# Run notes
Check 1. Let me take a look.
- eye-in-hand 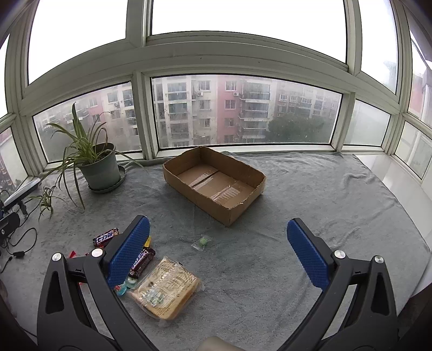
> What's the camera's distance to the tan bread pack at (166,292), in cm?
About 21 cm.
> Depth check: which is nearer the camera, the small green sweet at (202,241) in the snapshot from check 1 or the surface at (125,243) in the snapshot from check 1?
The surface at (125,243) in the snapshot from check 1.
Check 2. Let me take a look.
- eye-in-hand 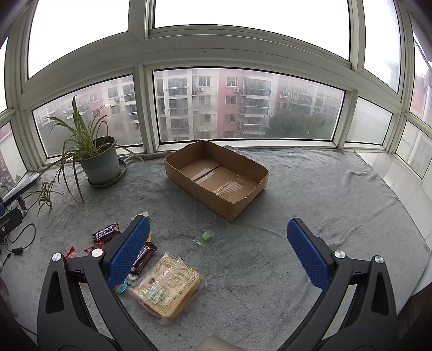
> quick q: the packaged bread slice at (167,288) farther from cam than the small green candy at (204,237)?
No.
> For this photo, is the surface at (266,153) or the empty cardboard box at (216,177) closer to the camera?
The empty cardboard box at (216,177).
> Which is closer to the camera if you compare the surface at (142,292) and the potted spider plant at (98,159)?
The surface at (142,292).
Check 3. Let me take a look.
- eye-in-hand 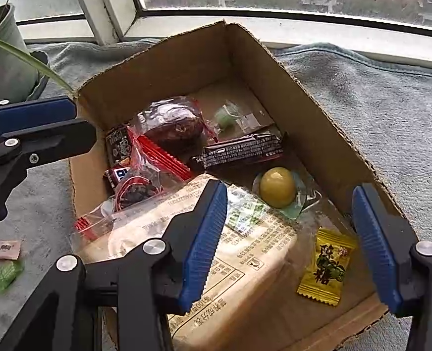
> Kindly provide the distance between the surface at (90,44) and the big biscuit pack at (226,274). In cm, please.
About 36 cm.
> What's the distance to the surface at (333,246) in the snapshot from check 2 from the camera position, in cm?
About 29 cm.
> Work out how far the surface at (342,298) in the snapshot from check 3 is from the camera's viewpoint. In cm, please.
About 18 cm.
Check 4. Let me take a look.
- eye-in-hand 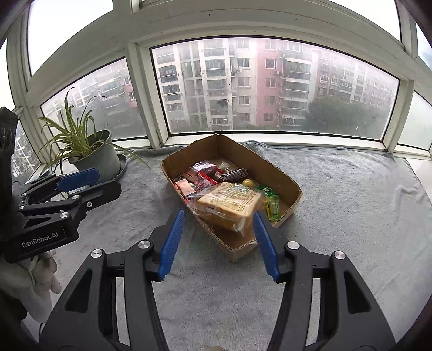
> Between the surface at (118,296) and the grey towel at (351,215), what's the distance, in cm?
About 48 cm.
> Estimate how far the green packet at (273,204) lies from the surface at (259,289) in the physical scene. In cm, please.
About 15 cm.
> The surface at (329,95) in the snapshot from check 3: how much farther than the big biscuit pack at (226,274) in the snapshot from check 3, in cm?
About 12 cm.
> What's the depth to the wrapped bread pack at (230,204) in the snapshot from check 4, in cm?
About 22 cm.
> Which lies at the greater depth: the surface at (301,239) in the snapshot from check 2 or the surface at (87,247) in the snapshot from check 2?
The surface at (87,247) in the snapshot from check 2.
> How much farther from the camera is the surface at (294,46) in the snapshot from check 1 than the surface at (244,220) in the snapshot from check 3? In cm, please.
25 cm.
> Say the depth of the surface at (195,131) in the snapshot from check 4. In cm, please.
About 50 cm.
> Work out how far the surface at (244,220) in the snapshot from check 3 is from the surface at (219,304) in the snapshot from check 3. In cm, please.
About 6 cm.
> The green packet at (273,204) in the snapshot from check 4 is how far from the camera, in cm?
About 29 cm.
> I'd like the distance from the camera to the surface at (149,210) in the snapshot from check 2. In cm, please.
About 38 cm.
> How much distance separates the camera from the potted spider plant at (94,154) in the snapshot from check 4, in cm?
About 32 cm.
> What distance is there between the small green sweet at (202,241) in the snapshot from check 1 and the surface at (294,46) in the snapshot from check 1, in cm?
About 67 cm.
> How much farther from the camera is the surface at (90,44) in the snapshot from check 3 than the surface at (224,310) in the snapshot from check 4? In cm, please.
19 cm.
